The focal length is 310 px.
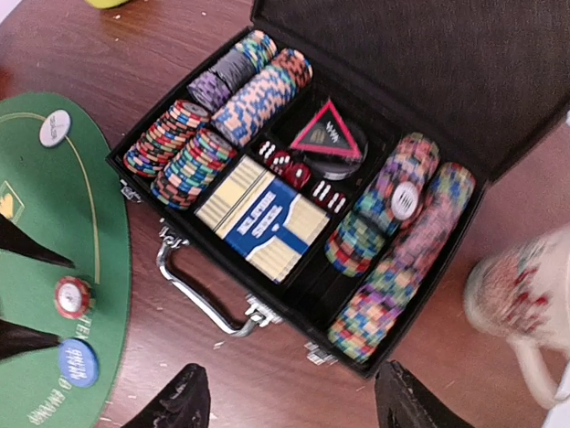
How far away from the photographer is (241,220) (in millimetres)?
244

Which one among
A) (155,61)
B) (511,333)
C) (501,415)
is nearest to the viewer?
(511,333)

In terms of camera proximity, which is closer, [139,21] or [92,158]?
[92,158]

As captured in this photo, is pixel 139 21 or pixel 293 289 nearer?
pixel 293 289

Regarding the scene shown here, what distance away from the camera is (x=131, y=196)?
9.64 inches

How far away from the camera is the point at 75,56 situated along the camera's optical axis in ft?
1.06

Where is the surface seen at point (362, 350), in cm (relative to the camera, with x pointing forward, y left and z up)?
(20.6, -5.6, -9.9)

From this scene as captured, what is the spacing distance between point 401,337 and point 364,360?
0.04 metres

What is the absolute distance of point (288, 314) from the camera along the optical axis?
8.69 inches

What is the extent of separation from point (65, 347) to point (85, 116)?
252mm

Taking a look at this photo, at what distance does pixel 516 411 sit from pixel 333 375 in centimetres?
22.5

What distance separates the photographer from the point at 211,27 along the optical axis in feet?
1.08

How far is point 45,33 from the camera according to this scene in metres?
0.34

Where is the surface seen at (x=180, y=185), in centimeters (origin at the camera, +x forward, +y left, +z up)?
(23.8, 8.3, 2.3)

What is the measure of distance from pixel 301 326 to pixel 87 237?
0.22m

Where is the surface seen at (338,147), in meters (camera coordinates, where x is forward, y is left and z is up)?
(0.261, -0.046, 0.057)

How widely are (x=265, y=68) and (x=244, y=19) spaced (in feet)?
0.43

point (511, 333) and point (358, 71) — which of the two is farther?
point (358, 71)

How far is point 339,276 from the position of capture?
252mm

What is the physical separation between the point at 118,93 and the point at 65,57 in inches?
5.72

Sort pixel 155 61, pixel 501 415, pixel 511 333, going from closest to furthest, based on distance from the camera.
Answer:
pixel 511 333, pixel 501 415, pixel 155 61

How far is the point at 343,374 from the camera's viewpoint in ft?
0.79

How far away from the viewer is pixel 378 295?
21.6cm
